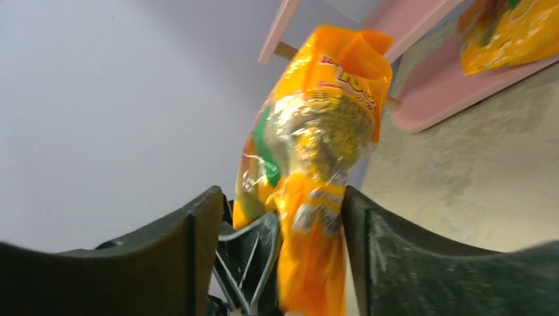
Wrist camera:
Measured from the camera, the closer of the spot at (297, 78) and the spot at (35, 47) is the spot at (297, 78).
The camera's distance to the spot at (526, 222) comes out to 35.0 cm.
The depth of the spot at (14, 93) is 56.5 cm.
